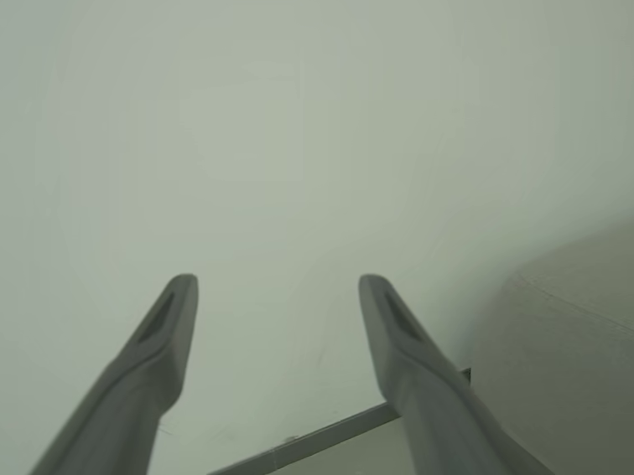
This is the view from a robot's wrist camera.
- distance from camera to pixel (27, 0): 13.3 inches.
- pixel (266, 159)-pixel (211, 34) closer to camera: Pixel (211, 34).
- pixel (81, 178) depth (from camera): 16.1 inches.
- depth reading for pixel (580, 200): 29.6 inches.
